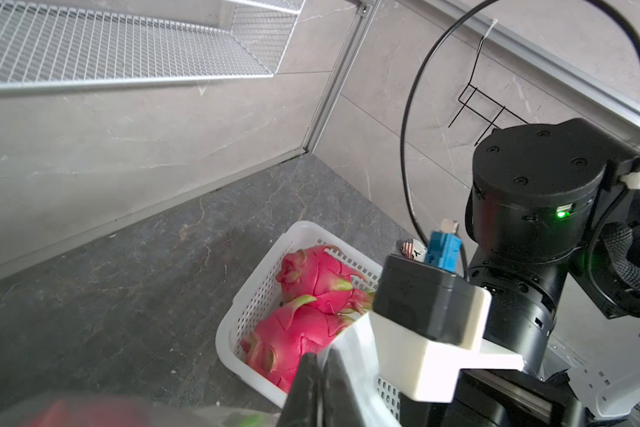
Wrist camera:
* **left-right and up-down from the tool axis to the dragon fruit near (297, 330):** Left by 1.1 in and down by 7.7 in
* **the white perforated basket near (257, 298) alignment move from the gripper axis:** Left by 3.3 in and down by 7.3 in
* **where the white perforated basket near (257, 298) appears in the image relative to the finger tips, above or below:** Above
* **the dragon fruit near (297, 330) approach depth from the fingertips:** 7.4 in
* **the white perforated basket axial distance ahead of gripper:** 8.9 in
